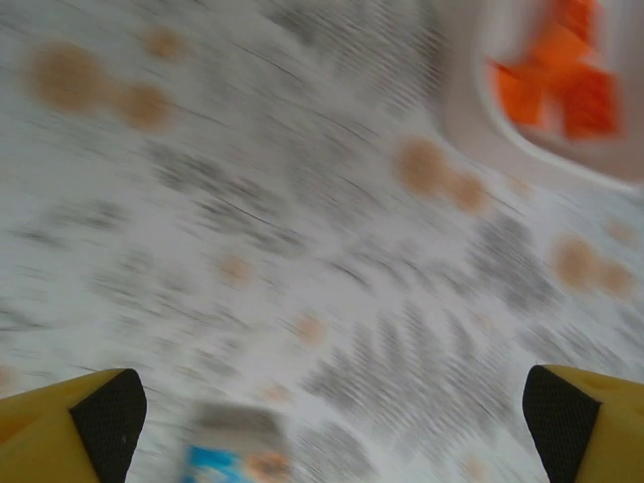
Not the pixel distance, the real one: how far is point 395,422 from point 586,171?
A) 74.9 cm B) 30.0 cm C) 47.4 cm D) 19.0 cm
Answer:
D
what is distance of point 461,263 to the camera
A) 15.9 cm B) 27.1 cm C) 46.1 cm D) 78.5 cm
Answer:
B
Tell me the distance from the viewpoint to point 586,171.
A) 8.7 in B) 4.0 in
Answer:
A
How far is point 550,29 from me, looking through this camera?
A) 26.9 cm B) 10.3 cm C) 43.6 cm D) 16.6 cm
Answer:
A
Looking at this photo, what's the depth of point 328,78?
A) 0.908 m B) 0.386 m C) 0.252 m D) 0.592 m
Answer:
C
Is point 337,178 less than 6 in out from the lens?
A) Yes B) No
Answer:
B
